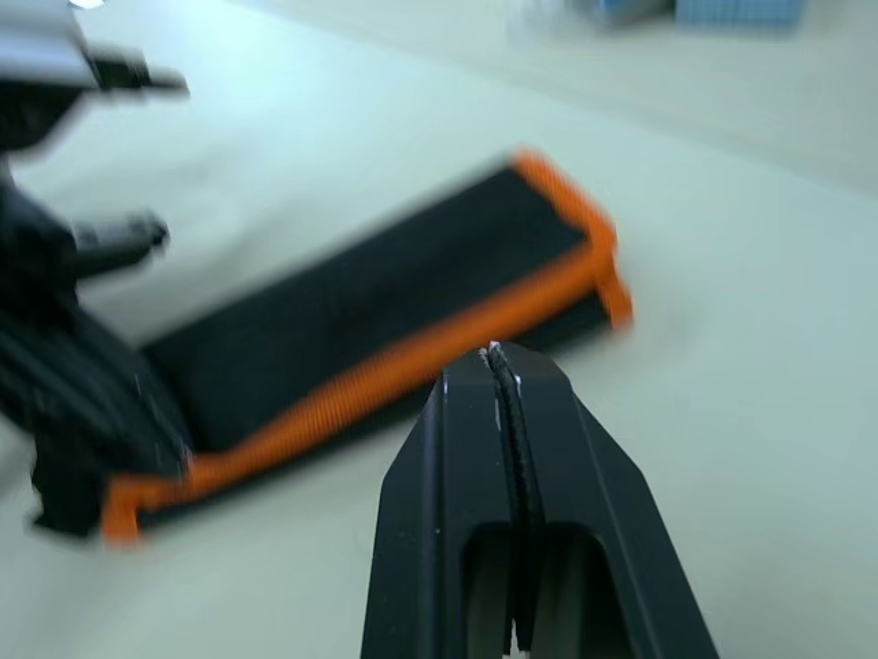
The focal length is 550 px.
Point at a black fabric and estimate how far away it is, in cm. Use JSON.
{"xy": [248, 360], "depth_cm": 18.1}
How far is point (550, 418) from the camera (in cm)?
6.9
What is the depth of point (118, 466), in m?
0.150
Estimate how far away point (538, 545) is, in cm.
5.9
